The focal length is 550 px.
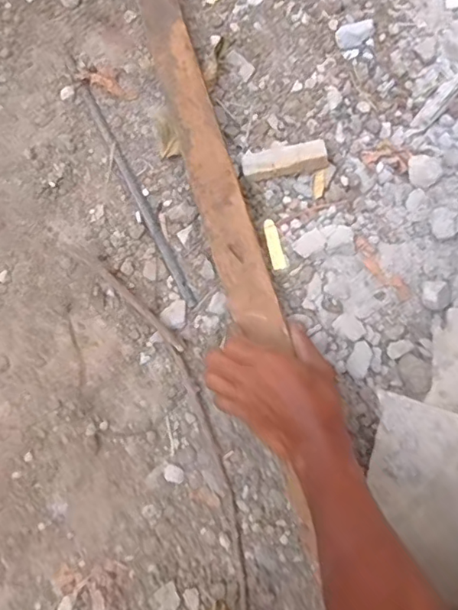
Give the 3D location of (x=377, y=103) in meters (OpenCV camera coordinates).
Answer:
(0.187, -0.254, 0.670)

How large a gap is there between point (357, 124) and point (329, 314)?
247mm

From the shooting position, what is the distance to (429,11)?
0.681 meters

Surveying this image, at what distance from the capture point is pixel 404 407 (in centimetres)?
56.4

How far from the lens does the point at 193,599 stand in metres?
0.574

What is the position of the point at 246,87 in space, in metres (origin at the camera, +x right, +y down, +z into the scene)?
(0.023, -0.283, 0.698)

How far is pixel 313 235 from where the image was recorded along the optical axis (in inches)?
24.59

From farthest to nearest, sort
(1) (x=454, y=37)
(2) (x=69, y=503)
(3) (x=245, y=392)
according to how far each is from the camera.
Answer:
(1) (x=454, y=37), (2) (x=69, y=503), (3) (x=245, y=392)

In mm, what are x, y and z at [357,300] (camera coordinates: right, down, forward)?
(144, -6, 605)

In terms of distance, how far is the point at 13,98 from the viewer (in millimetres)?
702

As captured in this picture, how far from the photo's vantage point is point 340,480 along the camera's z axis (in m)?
0.451

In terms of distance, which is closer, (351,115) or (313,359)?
(313,359)

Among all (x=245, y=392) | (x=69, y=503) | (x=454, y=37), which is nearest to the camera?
(x=245, y=392)

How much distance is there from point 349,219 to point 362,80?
0.649 feet

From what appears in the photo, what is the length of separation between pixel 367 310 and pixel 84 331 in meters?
0.316

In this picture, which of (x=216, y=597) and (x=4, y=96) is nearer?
(x=216, y=597)

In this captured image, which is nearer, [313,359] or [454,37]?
[313,359]

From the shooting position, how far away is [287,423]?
1.695 ft

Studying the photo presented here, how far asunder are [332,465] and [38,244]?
421mm

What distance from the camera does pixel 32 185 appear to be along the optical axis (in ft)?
2.203

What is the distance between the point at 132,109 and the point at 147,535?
499 millimetres

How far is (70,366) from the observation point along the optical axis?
61.8cm

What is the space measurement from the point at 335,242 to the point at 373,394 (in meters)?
0.173
